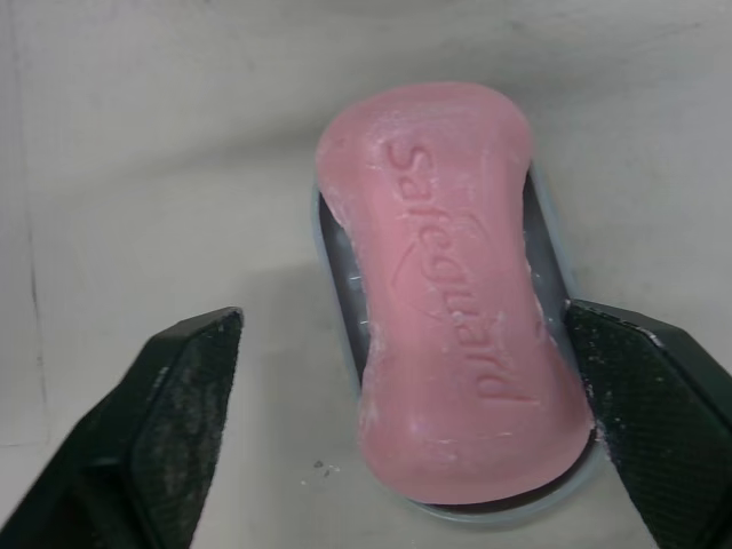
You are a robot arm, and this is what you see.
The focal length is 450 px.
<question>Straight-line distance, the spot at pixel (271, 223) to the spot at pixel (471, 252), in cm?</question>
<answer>Roughly 6.0 centimeters</answer>
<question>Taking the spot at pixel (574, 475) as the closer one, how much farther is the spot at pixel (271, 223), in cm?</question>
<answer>Roughly 2.0 centimeters</answer>
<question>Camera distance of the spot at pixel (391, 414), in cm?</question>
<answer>Roughly 8.5 centimeters</answer>
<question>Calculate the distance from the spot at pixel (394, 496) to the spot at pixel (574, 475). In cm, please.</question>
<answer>Roughly 4.2 centimeters</answer>
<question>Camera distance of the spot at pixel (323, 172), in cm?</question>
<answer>Roughly 9.5 centimeters</answer>
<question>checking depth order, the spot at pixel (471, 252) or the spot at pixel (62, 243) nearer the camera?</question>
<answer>The spot at pixel (471, 252)</answer>
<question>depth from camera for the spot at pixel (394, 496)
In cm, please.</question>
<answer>Roughly 10.7 centimeters</answer>
